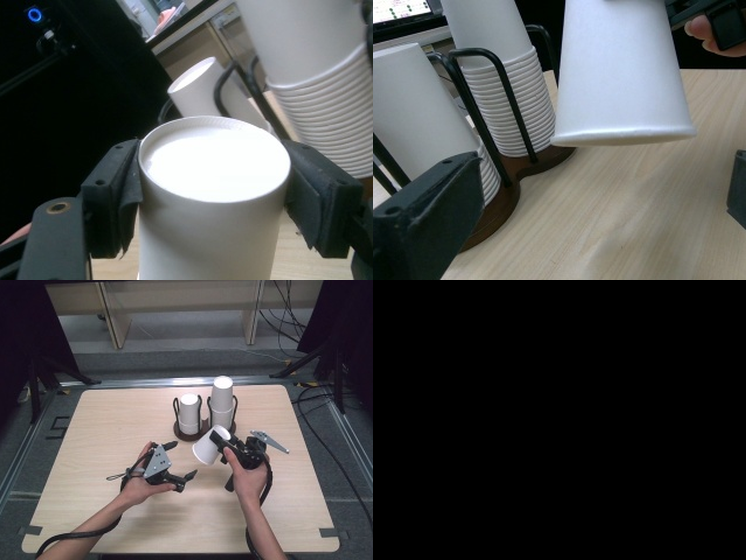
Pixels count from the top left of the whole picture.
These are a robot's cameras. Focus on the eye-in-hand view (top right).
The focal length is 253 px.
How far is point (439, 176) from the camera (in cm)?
6.8
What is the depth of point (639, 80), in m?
0.111
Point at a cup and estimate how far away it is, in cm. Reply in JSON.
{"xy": [620, 70], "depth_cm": 11.2}
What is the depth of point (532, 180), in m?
0.256
